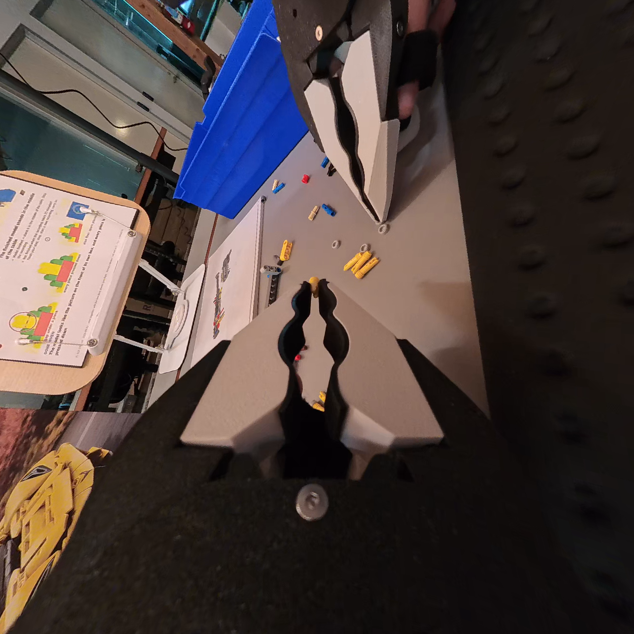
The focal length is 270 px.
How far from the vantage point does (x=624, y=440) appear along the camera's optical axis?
3.13 inches

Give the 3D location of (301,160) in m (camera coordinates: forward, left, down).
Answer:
(0.353, 0.020, -0.207)

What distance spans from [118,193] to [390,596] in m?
5.00

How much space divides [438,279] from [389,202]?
7.1 centimetres

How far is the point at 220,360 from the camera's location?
87 millimetres

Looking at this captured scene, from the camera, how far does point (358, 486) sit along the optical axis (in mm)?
52

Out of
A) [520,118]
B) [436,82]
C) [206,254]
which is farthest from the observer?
[206,254]

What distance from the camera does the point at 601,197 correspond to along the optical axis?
100 millimetres

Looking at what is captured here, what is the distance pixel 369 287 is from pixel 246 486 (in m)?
0.17

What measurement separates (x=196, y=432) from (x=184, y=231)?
4278 millimetres

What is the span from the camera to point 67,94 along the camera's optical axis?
11.296 ft

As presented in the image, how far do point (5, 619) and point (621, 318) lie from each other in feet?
1.76

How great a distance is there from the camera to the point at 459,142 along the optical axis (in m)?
0.15

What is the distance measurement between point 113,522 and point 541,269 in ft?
0.50

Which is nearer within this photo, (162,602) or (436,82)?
(162,602)

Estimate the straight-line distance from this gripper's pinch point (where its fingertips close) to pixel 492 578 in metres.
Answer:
0.13

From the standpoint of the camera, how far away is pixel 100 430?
376 mm

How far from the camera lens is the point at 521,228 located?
0.12 m

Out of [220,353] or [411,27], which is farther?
[411,27]

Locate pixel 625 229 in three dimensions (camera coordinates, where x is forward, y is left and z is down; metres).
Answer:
(0.092, -0.107, -0.030)

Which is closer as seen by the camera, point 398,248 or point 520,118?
point 520,118

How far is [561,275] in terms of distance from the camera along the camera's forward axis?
0.334 feet

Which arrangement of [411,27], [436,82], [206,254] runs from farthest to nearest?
[206,254] > [436,82] > [411,27]

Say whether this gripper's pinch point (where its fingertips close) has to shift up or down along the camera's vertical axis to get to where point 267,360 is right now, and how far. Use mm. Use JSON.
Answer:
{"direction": "down", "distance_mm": 29}

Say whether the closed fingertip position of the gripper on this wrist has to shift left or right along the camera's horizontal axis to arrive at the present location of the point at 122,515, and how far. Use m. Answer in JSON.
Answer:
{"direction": "left", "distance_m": 0.037}

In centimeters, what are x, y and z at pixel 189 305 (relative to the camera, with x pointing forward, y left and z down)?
(55.5, 26.6, -2.3)

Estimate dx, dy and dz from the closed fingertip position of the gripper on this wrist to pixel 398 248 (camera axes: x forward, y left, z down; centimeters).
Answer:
(3.9, -5.8, -3.5)
